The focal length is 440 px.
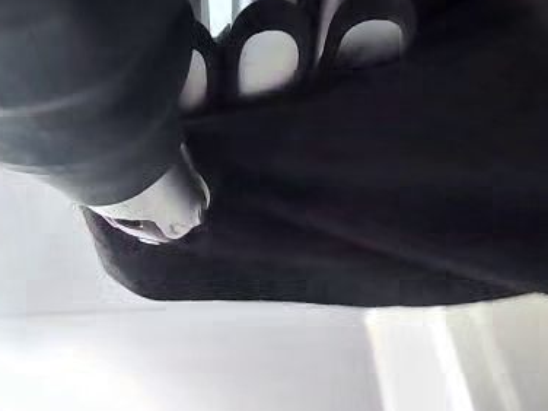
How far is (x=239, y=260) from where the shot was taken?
110mm

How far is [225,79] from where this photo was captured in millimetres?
84

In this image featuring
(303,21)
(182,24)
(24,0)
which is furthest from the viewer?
(303,21)

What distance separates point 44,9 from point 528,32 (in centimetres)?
9.6

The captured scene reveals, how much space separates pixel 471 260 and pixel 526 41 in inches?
1.93

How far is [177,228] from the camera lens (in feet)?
0.273

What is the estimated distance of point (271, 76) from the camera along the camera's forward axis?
0.084 metres

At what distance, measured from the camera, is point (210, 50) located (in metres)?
0.081

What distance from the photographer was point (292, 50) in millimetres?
82

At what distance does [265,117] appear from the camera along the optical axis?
0.089m

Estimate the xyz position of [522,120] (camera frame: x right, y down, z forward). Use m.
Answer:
(0.053, -0.019, 0.105)

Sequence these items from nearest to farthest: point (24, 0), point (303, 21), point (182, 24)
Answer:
point (24, 0) < point (182, 24) < point (303, 21)

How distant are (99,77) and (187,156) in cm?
3.6

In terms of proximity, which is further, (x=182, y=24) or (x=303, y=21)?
(x=303, y=21)

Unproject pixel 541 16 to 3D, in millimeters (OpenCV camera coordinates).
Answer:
(54, -39, 98)

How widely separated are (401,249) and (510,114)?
3.7cm

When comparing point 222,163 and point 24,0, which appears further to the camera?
point 222,163

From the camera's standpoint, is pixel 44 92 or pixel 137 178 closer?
pixel 44 92

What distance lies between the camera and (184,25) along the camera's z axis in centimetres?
5.8

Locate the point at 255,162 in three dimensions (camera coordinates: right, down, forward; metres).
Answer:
(-0.004, -0.009, 0.093)

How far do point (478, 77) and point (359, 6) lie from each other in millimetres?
34

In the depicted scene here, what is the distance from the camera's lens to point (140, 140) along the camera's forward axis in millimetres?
59

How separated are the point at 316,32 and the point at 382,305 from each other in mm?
71
